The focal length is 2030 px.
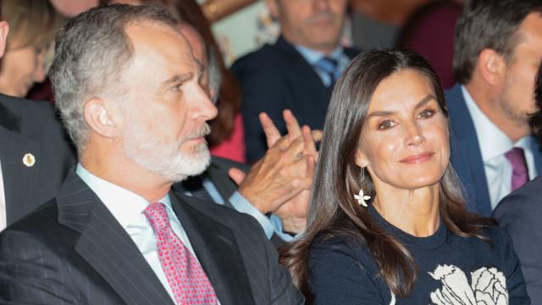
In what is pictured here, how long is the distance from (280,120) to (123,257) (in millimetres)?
3699

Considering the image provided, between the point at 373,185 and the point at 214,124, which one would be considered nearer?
the point at 373,185

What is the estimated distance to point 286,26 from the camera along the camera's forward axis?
30.6 ft

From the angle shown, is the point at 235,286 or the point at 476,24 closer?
the point at 235,286

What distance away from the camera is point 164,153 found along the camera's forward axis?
5016 mm

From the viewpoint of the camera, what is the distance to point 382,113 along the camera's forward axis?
5461mm

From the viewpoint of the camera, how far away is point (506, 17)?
764cm

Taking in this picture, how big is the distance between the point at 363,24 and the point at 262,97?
3.38 meters

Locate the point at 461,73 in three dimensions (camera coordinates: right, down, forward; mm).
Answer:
(733, -304, 7809)

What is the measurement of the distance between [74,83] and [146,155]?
0.25 metres

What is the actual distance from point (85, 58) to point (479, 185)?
2359 mm

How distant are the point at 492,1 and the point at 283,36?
1633mm

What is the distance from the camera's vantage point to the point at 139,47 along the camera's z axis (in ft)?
16.5

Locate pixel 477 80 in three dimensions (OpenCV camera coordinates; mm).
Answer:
(770, -267, 7594)

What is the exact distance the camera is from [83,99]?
16.3ft

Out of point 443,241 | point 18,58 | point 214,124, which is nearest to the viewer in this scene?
point 443,241

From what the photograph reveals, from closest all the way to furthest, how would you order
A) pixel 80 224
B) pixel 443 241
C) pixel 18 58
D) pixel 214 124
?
pixel 80 224
pixel 443 241
pixel 18 58
pixel 214 124

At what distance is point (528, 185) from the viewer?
601cm

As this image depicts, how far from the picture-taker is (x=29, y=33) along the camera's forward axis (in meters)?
6.70

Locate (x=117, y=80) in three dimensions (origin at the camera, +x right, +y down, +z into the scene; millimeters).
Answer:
(-375, -175, 4961)

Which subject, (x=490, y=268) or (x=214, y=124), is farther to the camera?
(x=214, y=124)

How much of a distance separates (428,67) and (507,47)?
1827 millimetres

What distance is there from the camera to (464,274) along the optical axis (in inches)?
215
